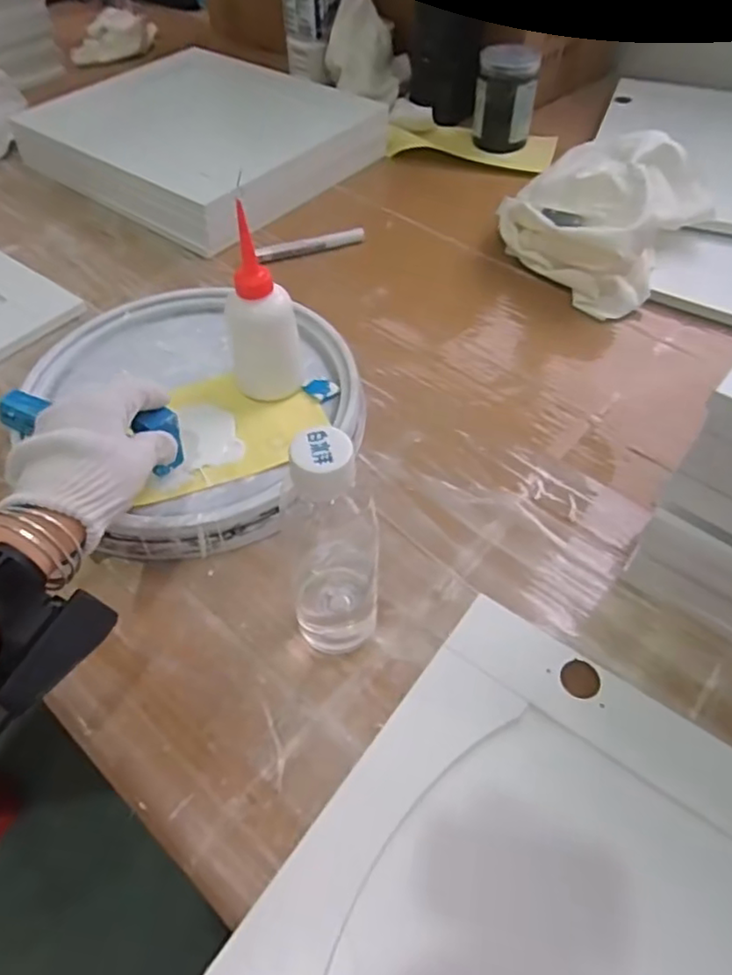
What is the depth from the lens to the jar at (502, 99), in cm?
86.1
